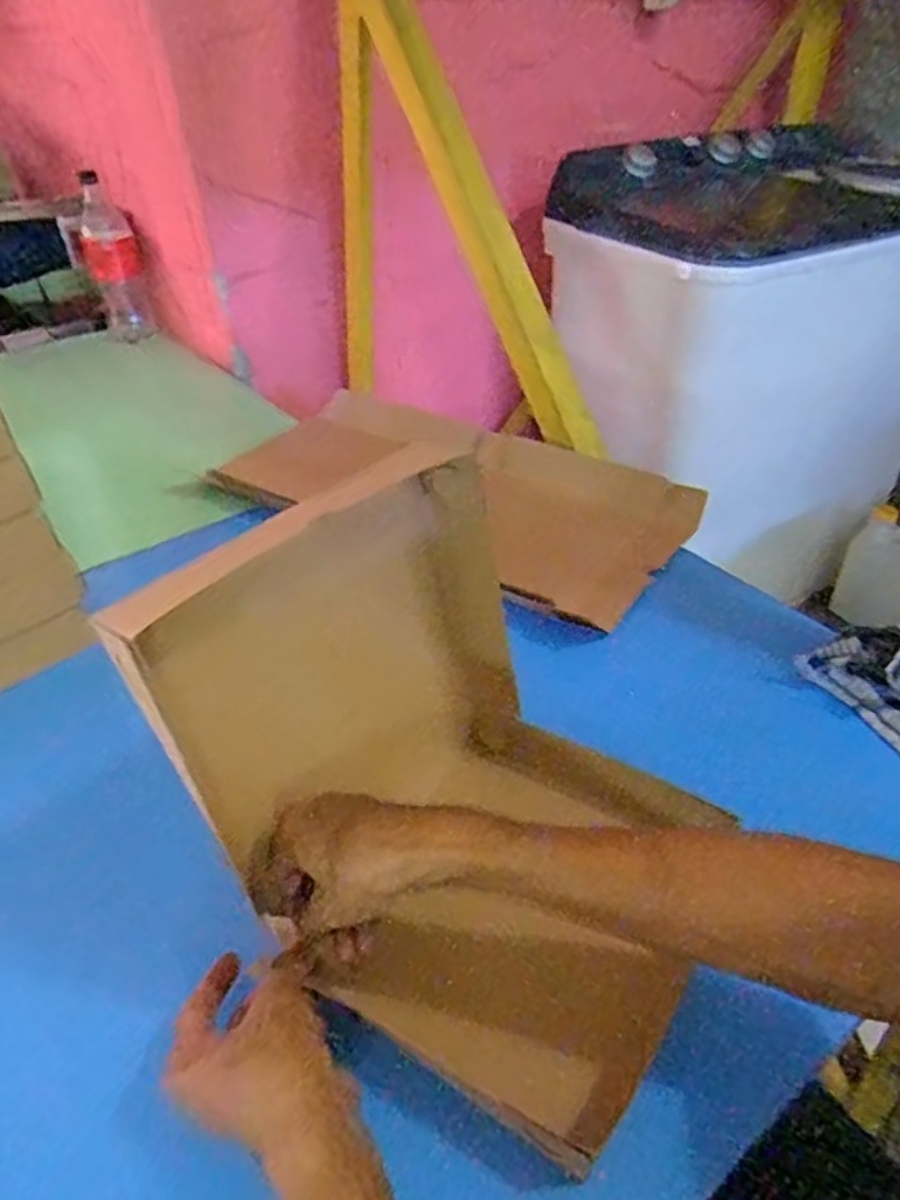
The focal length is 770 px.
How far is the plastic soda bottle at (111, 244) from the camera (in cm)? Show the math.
Edge pixels: (81, 170), (141, 338)
Physical size: about 32.2 cm
Size in pixels = sqrt((141 - 81)^2 + (338 - 170)^2) = 178 px
Distance from the camera = focal length * physical size / size in pixels = 770 * 32.2 / 178 = 139.3 cm
